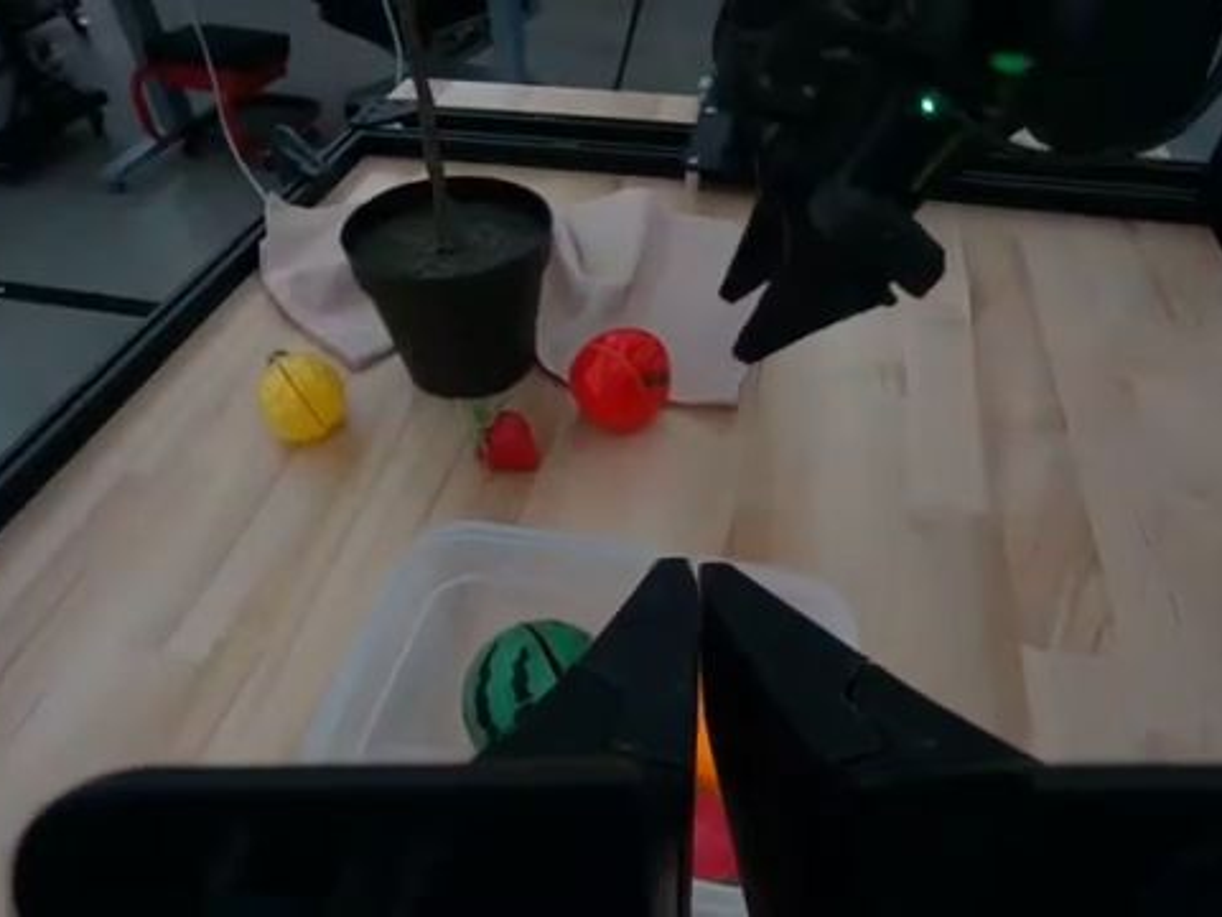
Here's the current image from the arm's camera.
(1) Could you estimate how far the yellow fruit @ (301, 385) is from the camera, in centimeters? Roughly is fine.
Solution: Maybe 47 cm.
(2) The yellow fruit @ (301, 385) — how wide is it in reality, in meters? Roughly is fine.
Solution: Just about 0.05 m.
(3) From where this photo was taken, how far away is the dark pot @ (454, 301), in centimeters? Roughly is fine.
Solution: I'd estimate 45 cm.
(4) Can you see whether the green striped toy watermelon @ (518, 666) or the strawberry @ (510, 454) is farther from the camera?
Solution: Farther: the strawberry
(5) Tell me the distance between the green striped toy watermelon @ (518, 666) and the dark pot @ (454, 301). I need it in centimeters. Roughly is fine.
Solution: Roughly 22 cm in a straight line.
